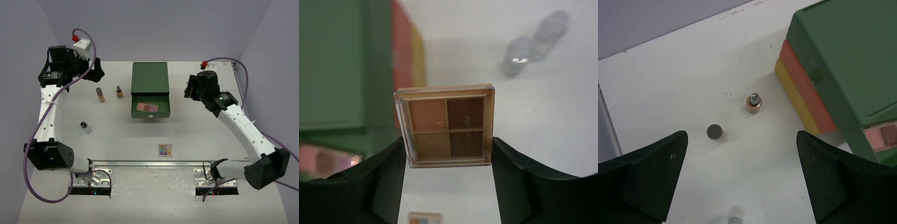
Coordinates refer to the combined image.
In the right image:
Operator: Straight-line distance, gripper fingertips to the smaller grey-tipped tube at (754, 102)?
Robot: 24.8 centimeters
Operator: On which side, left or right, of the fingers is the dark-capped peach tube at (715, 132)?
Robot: Left
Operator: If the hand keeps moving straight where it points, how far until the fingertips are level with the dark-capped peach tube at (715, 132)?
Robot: 11.2 centimeters
